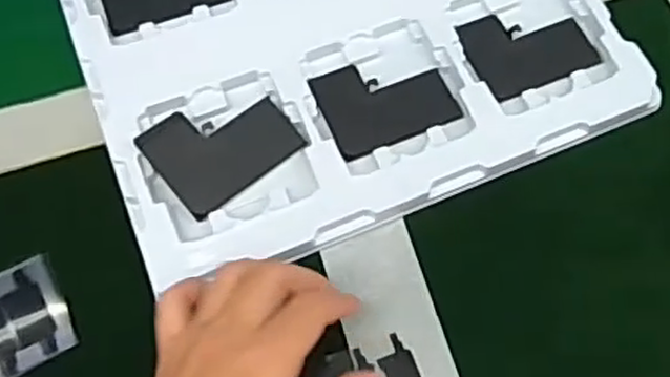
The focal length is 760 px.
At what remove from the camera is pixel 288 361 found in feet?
1.108

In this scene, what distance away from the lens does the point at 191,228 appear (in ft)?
1.415

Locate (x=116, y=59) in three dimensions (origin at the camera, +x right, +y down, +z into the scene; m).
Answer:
(-0.132, -0.079, 0.473)

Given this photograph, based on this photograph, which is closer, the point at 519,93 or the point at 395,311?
the point at 395,311

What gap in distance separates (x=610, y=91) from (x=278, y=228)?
217 millimetres

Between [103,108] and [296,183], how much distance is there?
12.5cm

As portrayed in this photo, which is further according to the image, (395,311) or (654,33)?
(654,33)

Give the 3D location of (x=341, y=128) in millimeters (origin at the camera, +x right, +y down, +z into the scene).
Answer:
(5, -36, 455)

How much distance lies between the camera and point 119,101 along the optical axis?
1.514 feet

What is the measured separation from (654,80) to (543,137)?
8.4 cm

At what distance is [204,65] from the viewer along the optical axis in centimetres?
47.3

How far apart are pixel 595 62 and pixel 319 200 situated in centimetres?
19.7

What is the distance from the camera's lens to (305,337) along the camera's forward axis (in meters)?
0.347

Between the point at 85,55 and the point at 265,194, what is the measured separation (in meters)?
0.148

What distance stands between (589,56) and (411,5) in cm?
11.9

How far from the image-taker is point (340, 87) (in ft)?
1.534

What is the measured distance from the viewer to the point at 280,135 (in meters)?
0.452

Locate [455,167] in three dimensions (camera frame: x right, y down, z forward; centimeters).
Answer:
(7.0, -1.2, 43.4)

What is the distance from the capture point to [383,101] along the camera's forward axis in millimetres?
463

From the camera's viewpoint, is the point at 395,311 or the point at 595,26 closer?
the point at 395,311

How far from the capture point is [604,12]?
47.7cm
